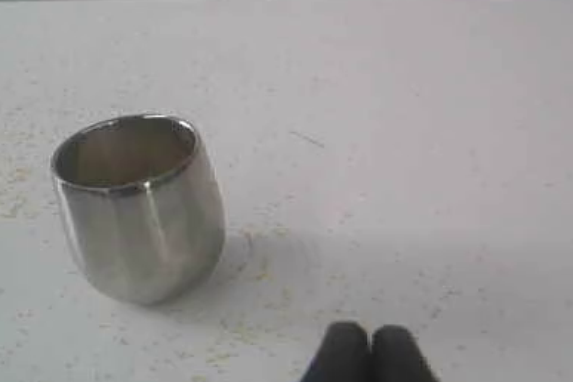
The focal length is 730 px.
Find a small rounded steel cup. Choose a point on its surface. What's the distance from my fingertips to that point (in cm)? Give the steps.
Where the fingertips would meet: at (366, 379), depth ≈ 12.0 cm
Small rounded steel cup: at (142, 208), depth ≈ 32.5 cm
Forward = object depth − fingertip depth = 32.5 − 12.0 = 20.5 cm
Right of the fingertips ≈ -10.0 cm
Down from the fingertips ≈ -2.2 cm
Straight-line distance = √(forward² + right² + down²) = √(20.5² + (-10.0)² + (-2.2)²) = 22.9 cm
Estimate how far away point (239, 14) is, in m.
0.678
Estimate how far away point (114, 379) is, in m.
0.326
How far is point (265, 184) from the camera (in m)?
0.446
